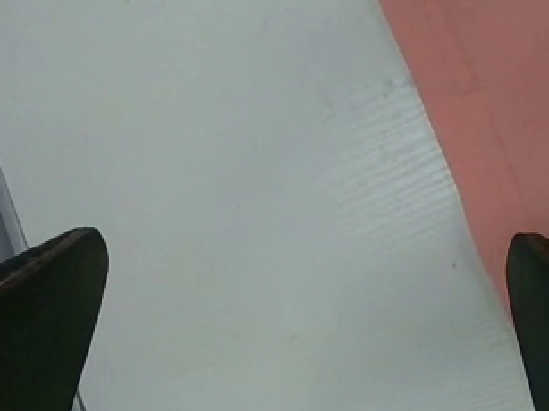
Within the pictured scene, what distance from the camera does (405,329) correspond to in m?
0.30

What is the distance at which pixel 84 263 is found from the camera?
14.4cm

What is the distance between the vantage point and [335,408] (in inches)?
12.75

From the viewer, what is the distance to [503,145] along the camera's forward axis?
278mm

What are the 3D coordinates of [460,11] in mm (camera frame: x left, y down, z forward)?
(-78, -81, 282)

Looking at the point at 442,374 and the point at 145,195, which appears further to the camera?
the point at 145,195

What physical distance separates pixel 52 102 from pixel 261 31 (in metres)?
0.13

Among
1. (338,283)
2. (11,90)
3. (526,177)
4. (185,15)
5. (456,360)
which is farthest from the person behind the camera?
(11,90)

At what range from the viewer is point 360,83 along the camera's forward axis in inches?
12.04

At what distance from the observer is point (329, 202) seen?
31.7cm

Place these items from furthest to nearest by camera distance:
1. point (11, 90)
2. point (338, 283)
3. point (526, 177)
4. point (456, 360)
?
point (11, 90), point (338, 283), point (456, 360), point (526, 177)

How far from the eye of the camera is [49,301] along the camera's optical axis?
0.414 ft

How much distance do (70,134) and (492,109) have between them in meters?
0.23

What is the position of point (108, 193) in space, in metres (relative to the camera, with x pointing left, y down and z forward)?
(0.087, -0.007, 0.376)

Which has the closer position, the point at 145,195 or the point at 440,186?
the point at 440,186

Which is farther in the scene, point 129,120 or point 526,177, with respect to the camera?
point 129,120

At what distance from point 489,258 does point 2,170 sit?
0.909 feet

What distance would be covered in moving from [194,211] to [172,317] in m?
0.06

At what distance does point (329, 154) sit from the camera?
31.5 cm

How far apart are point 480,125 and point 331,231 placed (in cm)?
8.2

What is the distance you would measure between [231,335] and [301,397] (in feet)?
0.15

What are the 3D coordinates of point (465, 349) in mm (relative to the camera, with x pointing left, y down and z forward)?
(-81, 61, 293)

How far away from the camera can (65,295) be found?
134 millimetres
